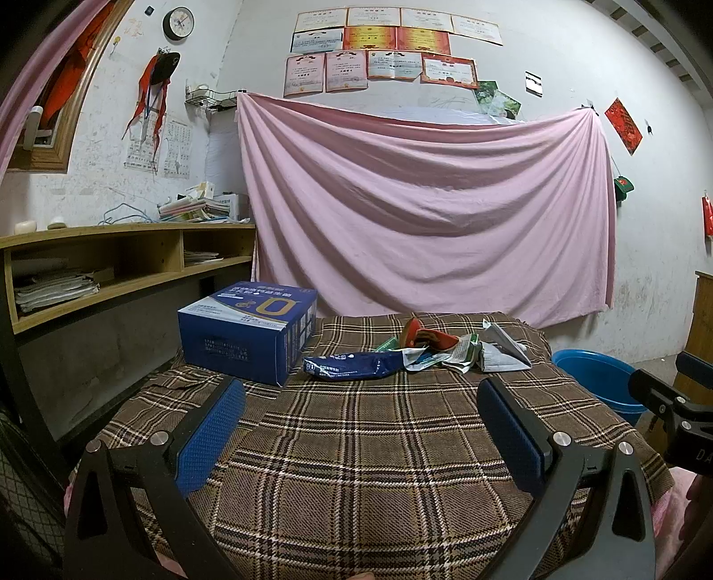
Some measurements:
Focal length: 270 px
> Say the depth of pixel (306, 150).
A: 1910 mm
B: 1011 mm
B: 1011 mm
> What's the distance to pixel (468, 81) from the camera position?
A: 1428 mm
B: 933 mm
B: 933 mm
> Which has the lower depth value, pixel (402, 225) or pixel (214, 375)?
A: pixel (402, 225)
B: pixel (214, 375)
B: pixel (214, 375)
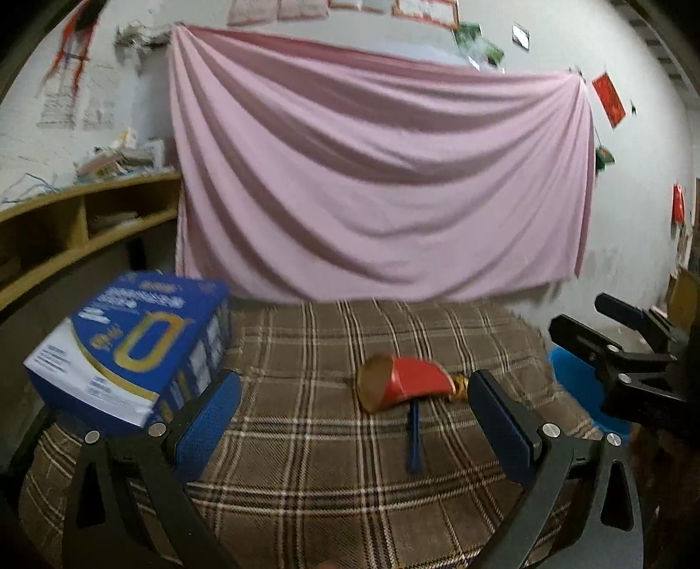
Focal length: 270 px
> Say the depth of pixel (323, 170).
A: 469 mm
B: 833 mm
B: 833 mm
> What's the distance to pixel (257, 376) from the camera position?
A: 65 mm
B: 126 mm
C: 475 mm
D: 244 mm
D: 244 mm
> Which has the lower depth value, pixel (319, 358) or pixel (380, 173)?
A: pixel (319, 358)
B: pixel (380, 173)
A: pixel (319, 358)
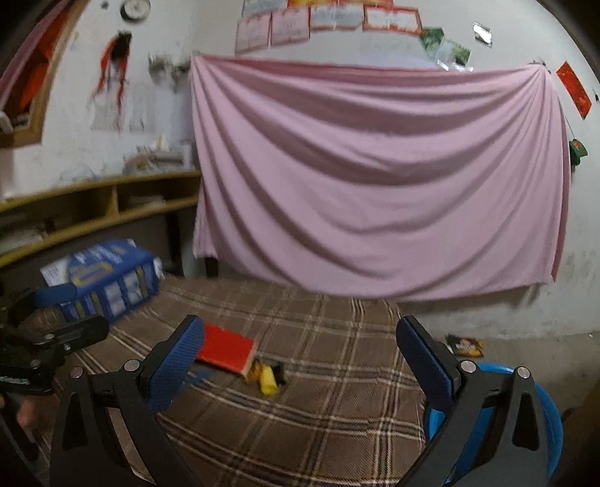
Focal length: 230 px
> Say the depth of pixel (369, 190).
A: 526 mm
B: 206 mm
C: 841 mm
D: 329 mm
C: 841 mm
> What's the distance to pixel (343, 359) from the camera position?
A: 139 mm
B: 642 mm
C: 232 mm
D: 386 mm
C: 232 mm
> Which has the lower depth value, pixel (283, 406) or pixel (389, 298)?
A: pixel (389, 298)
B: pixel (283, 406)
B: pixel (283, 406)
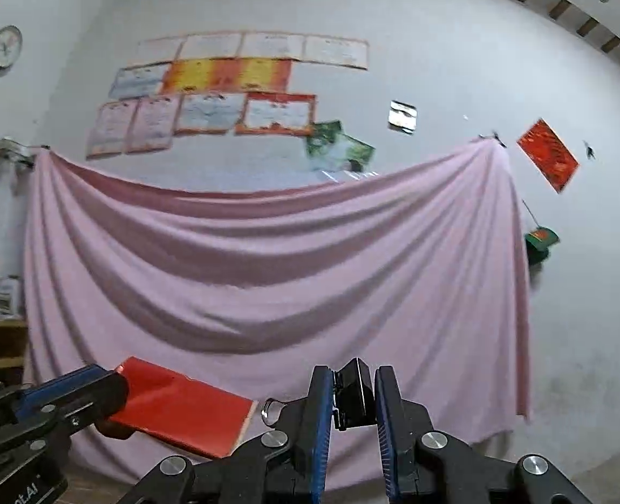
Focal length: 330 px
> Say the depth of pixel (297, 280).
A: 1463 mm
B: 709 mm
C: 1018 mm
C: 1018 mm
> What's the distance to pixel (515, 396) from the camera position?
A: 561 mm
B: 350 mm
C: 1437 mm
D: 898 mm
D: 898 mm
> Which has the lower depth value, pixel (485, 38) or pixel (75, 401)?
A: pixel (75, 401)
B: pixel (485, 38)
A: pixel (75, 401)
